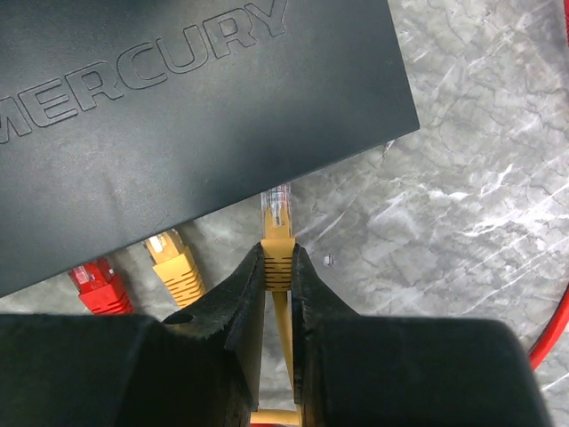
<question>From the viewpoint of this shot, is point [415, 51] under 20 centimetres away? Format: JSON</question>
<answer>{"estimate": true}</answer>
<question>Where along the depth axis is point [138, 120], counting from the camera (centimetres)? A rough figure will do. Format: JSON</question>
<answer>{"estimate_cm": 11}</answer>
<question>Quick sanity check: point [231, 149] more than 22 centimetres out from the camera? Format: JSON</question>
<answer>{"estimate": false}</answer>
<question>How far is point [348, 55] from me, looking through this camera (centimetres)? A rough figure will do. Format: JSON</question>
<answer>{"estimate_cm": 11}</answer>
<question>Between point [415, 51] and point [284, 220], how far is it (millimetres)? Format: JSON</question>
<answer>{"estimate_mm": 85}</answer>
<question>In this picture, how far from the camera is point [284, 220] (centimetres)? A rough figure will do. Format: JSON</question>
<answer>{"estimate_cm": 13}</answer>
